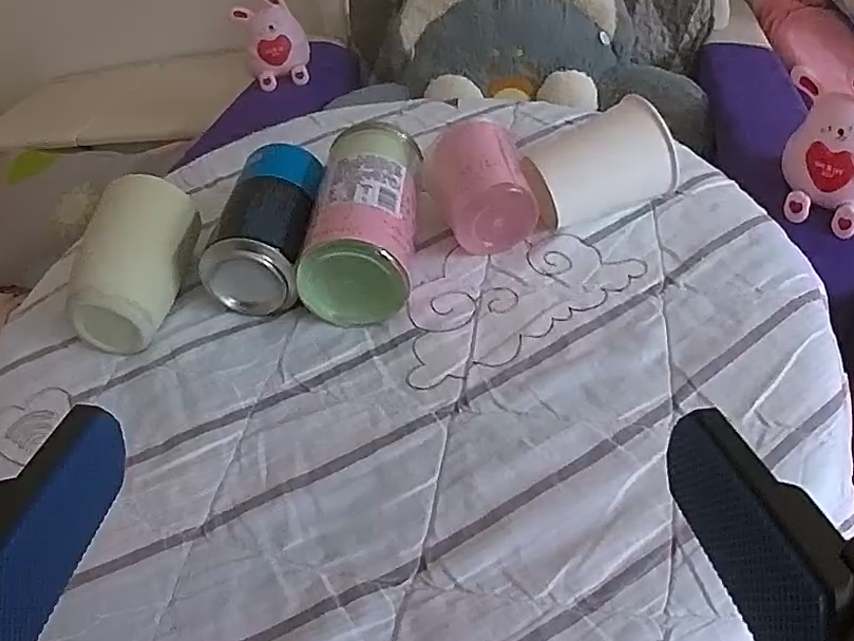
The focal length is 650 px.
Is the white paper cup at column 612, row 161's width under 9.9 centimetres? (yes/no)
yes
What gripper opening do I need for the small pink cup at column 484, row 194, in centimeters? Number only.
5.8
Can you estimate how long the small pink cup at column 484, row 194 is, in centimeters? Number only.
8.8
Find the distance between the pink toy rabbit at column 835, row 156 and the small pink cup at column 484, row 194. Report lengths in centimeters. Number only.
42.7
